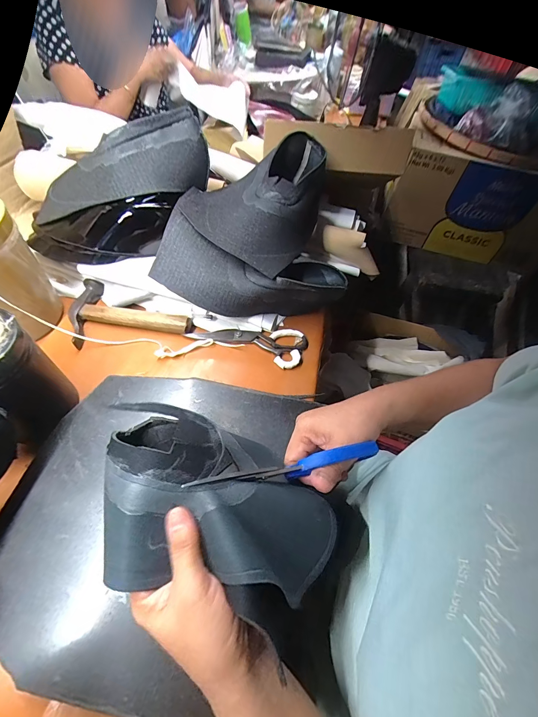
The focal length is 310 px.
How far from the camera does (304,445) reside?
315mm

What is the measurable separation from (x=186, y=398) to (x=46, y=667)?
266 mm

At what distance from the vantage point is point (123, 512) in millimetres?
231

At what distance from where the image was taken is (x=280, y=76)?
88.3 cm

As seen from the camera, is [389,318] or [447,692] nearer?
[447,692]

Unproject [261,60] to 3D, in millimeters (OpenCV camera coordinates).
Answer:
(-21, -886, 923)

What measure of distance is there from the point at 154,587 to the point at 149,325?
348 millimetres

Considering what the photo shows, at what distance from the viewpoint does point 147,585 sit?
219 mm

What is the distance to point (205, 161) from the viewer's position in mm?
447

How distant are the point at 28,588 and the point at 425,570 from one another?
0.352 meters

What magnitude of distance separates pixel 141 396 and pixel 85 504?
0.133m

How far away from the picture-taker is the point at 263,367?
47.5 centimetres

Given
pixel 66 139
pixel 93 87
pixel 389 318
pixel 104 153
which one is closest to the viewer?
pixel 104 153

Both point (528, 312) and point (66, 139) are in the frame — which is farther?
point (528, 312)

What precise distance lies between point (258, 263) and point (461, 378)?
28.8 centimetres

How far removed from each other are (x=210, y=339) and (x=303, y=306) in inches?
6.18

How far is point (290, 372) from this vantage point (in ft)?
1.544

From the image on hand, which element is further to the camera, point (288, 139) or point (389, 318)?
point (389, 318)

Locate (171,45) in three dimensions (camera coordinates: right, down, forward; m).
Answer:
(-0.259, -0.831, 0.827)

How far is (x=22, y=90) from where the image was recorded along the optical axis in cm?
87.9

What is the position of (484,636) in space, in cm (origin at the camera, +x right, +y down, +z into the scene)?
(12.4, 16.0, 17.9)

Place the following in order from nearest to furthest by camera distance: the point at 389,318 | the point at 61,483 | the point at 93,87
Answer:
1. the point at 61,483
2. the point at 93,87
3. the point at 389,318

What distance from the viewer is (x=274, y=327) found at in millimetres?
510
